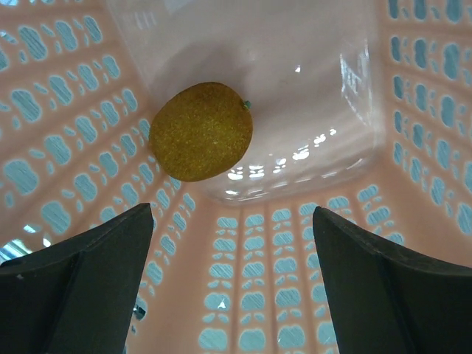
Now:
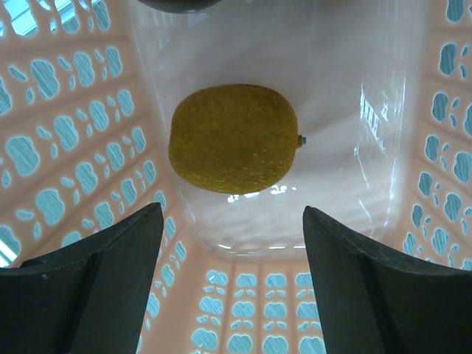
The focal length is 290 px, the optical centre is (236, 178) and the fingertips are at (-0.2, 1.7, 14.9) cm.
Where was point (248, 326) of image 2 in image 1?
[260, 255]
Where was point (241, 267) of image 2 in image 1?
[249, 210]
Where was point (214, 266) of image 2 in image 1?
[224, 214]
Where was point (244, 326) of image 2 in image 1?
[256, 255]
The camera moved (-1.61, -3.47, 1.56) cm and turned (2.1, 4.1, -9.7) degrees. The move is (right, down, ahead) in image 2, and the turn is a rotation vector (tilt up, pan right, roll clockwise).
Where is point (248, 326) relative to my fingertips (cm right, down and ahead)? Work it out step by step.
Same point in image 1: (260, 255)
Lens distortion: small
Without the rotation = (260, 255) rotated by (-2.1, -4.1, 9.7) degrees = (225, 268)
Disparity in y = 268 - 326 = -58 px
Pixels from centre = 268 - 178 = 90 px
Depth = (focal length * move down - pixels from centre * move ahead) / disparity = (290 * (-3.47) - 90 * 1.56) / (-58) = (-1006.3 - 140.4) / (-58) = -1146.7 / (-58) = 19.8 cm
Right of the camera = (x - centre x) * depth / focal length = (248 - 236) * 19.8 / 290 = 0.8 cm
Down from the camera = (y - centre y) * depth / focal length = (326 - 178) * 19.8 / 290 = 10.1 cm
Offset = (right, down, depth) - fingertips = (0.8, 10.1, 19.8) - (-0.2, 1.7, 14.9) = (1.0, 8.4, 4.9) cm
Between the fingers? no
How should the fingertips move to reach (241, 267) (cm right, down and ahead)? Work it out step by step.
Same point in image 1: (249, 210)
Lens distortion: small
Without the rotation = (249, 210) rotated by (-2.1, -4.1, 9.7) degrees = (222, 221)
Disparity in y = 221 - 267 = -46 px
Pixels from centre = 221 - 178 = 43 px
Depth = (focal length * move down - pixels from centre * move ahead) / disparity = (290 * (-3.47) - 43 * 1.56) / (-46) = (-1006.3 - 67.08) / (-46) = -1073.38 / (-46) = 23.3 cm
Right of the camera = (x - centre x) * depth / focal length = (241 - 236) * 23.3 / 290 = 0.4 cm
Down from the camera = (y - centre y) * depth / focal length = (267 - 178) * 23.3 / 290 = 7.2 cm
Offset = (right, down, depth) - fingertips = (0.4, 7.2, 23.3) - (-0.2, 1.7, 14.9) = (0.6, 5.5, 8.4) cm
Between the fingers? no
